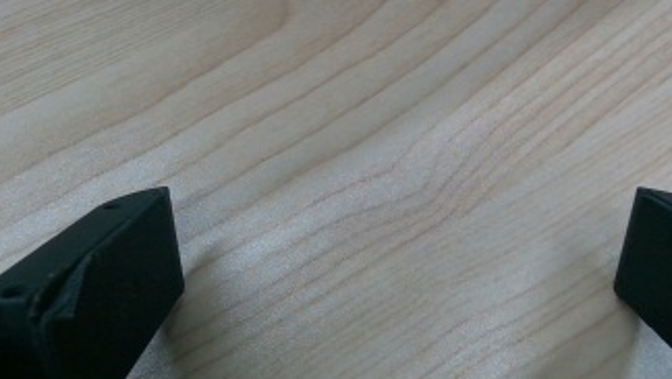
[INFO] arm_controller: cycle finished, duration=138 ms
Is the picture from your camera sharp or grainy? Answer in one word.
Grainy
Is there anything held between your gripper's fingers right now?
No, there is nothing between my gripper's fingers.
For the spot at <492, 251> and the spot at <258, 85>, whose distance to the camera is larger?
The more distant is the spot at <258, 85>.
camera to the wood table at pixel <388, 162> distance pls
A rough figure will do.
Somewhere near 145 mm.
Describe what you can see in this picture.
Two black gripper fingers are spread apart over a pale wood-grain surface with nothing else on it.
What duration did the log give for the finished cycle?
The log gave a cycle duration of 138 ms.
